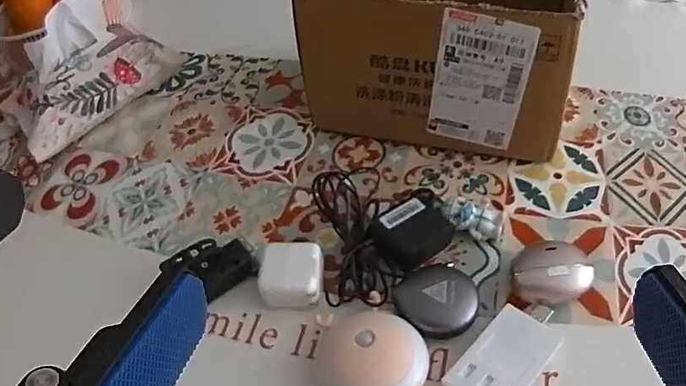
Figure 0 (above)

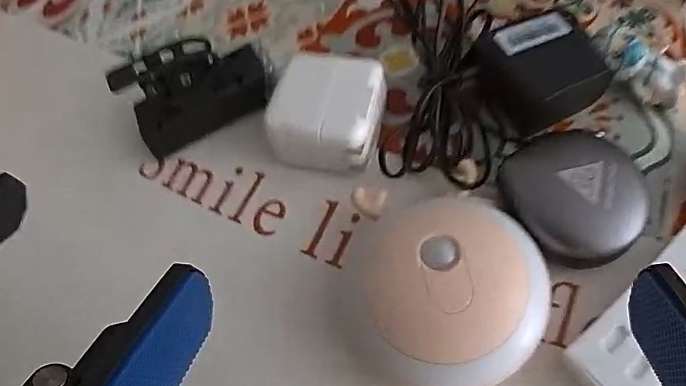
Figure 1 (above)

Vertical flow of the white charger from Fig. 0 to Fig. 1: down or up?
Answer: Up
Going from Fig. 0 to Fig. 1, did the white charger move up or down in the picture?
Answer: Up
